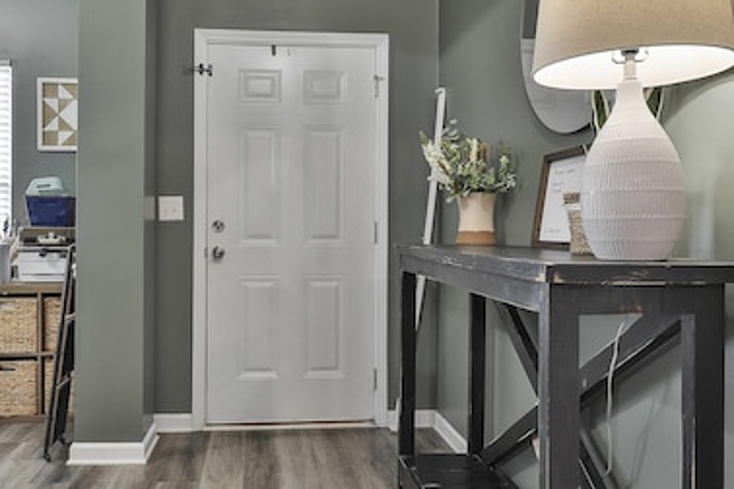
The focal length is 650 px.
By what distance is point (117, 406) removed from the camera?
9.39 ft

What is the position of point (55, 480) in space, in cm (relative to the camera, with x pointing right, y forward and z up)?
(-129, 261, -98)

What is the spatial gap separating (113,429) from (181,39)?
1920 mm

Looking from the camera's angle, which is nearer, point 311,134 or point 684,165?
point 684,165

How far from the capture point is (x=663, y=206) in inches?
48.2

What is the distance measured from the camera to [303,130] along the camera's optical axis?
11.1ft

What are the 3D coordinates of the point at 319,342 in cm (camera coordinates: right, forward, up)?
(-26, 342, -51)

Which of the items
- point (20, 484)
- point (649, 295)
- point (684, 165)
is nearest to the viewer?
point (649, 295)

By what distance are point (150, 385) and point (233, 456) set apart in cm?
57

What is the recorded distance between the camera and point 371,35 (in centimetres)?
342

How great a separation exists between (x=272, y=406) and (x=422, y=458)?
3.52ft

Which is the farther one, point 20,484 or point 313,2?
point 313,2

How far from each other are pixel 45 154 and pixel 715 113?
3.56 metres

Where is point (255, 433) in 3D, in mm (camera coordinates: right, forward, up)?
(-573, 3291, -961)

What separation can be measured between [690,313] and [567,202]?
677 millimetres

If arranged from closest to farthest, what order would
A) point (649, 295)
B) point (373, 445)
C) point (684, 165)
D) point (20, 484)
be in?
1. point (649, 295)
2. point (684, 165)
3. point (20, 484)
4. point (373, 445)

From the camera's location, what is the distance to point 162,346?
3.26 metres

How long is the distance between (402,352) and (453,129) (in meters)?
1.21

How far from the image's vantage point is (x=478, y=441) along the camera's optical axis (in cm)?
265

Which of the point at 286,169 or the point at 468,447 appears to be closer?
the point at 468,447

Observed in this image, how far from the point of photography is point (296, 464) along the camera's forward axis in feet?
9.41

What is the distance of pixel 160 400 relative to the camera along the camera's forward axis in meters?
3.25

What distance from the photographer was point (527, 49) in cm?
231
